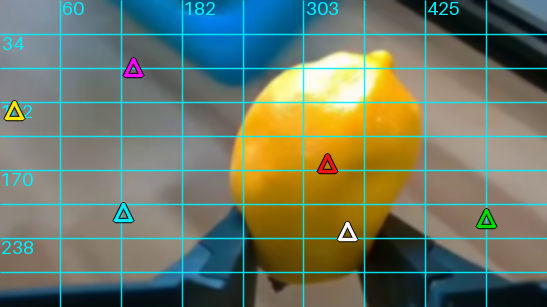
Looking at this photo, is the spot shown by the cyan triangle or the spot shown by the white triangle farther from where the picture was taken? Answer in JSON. {"answer": "spot shown by the cyan triangle"}
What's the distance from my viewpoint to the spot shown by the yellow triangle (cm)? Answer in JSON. {"answer_cm": 20.5}
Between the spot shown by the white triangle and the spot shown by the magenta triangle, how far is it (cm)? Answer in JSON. {"answer_cm": 18.2}
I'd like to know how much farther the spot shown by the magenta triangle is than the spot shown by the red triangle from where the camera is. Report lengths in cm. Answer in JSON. {"answer_cm": 13.8}
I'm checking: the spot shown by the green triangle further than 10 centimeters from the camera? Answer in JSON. {"answer": true}
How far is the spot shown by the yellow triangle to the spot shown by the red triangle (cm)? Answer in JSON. {"answer_cm": 21.6}
